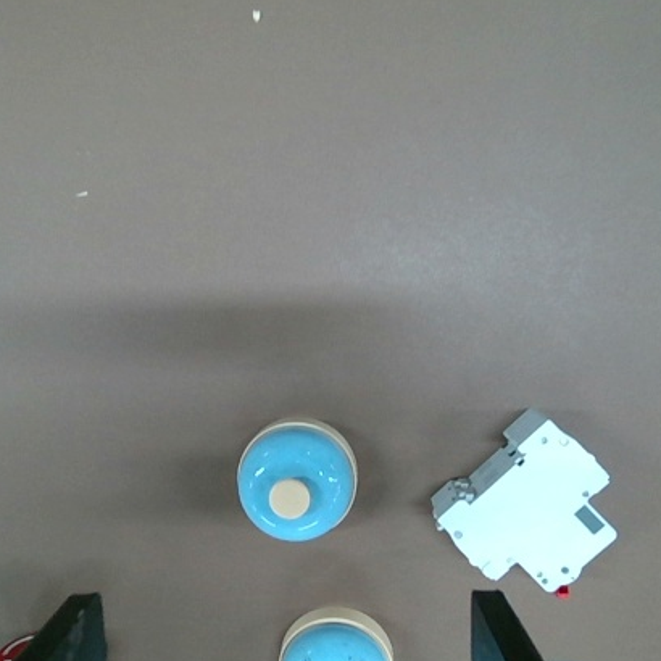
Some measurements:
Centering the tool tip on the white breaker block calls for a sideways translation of 10.6 centimeters right.
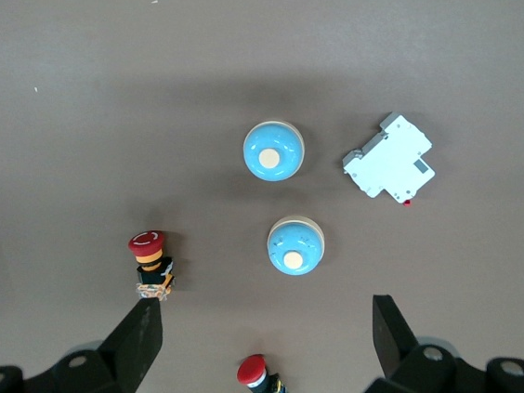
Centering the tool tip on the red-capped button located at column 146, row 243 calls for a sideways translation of 14.8 centimeters left.
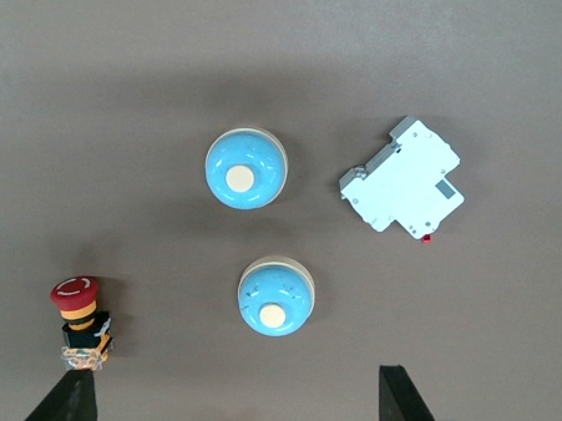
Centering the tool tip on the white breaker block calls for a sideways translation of 10.8 centimeters right.
